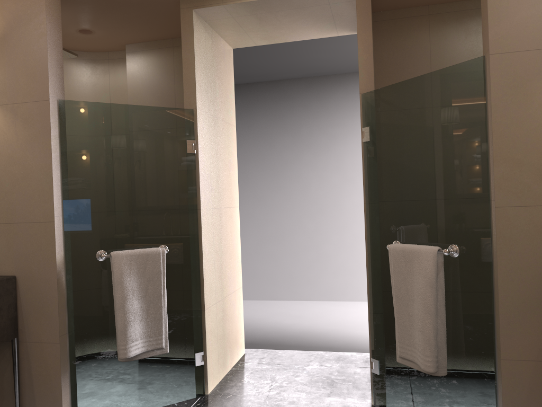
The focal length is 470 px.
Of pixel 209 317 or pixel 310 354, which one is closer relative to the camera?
pixel 209 317

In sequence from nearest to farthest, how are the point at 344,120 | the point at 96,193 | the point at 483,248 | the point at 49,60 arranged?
1. the point at 49,60
2. the point at 483,248
3. the point at 344,120
4. the point at 96,193

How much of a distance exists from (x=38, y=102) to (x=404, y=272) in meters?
2.10

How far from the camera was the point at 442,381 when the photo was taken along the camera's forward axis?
4.85 metres

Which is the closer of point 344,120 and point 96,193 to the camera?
point 344,120

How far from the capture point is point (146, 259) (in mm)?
2676

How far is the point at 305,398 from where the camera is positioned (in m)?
2.83

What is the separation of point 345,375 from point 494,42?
88.1 inches

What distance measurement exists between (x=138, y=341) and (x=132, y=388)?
118 inches

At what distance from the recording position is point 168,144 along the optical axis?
6340 millimetres

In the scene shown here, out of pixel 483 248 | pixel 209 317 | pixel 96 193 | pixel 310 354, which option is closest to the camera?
pixel 209 317

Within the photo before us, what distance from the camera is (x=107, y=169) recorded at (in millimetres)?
6011

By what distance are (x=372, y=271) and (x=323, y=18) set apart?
3.17m

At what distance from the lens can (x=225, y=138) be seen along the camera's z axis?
11.4 ft

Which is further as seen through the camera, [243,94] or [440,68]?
[243,94]

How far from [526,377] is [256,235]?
398cm

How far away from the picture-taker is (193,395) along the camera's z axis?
5.49m

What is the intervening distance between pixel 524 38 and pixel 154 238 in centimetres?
494

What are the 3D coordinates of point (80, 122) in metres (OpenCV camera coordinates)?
(-2.41, -1.03, 5.94)

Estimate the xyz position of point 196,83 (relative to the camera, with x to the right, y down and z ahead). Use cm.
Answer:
(-47, -75, 295)

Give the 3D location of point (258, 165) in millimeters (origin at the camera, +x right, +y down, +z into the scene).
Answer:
(-151, -466, 5702)

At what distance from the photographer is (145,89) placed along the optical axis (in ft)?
12.2

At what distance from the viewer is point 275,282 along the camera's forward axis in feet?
18.6
